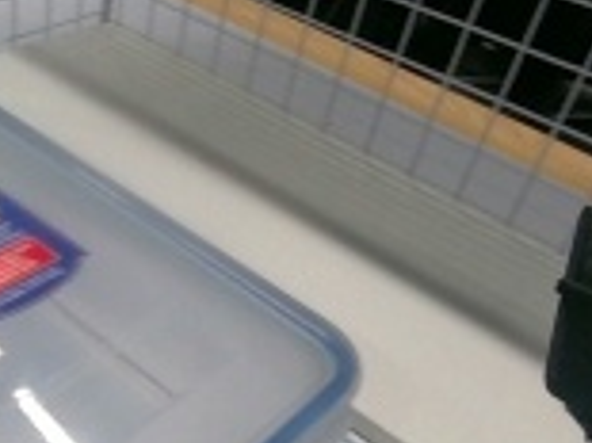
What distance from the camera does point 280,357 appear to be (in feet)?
0.737

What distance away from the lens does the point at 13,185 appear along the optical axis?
9.93 inches

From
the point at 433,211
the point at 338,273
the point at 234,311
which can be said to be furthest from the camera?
the point at 433,211

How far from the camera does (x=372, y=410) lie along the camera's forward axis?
0.955 ft

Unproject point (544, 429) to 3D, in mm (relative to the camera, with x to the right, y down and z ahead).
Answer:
(82, 71, 305)

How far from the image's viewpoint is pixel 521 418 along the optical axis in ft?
1.007

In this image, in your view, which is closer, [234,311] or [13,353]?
[13,353]

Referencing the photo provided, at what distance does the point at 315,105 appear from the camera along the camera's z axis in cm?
49.9

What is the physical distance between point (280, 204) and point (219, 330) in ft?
0.522

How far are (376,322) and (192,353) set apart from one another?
12.6 cm

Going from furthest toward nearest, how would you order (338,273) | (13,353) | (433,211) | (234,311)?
(433,211) > (338,273) > (234,311) > (13,353)

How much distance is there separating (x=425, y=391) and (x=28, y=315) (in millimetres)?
154

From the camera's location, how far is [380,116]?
501mm

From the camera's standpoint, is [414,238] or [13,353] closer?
[13,353]

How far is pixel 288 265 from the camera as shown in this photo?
0.344 meters

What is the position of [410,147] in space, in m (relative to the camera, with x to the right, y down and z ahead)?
(0.061, -0.042, 0.488)

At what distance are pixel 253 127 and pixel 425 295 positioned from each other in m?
0.134

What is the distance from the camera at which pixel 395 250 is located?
1.217ft

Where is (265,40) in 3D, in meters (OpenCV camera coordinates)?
(-0.022, -0.122, 0.565)

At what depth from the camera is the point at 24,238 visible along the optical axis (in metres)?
0.229

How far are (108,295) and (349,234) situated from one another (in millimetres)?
168

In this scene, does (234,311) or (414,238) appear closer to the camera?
(234,311)

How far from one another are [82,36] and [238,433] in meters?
0.343
